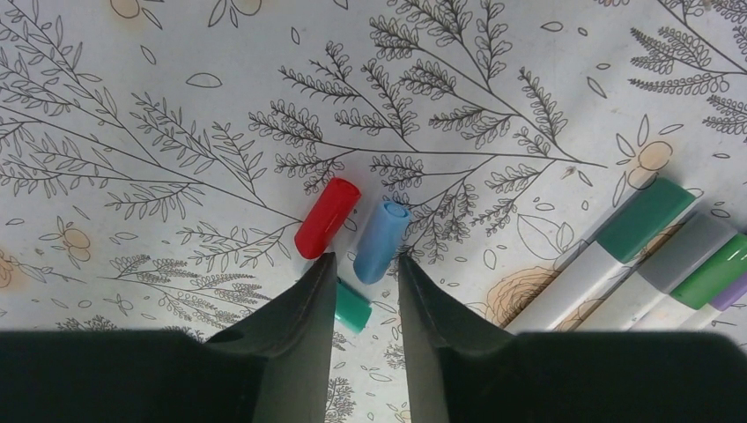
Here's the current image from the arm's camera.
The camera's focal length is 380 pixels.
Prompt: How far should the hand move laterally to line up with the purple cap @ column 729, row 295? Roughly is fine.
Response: The sideways correction needed to align the end effector with the purple cap @ column 729, row 295 is 0.13 meters right.

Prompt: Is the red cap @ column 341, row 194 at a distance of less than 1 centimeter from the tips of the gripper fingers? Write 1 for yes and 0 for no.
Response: 0

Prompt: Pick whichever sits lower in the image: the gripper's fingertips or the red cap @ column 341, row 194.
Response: The gripper's fingertips are lower in the image.

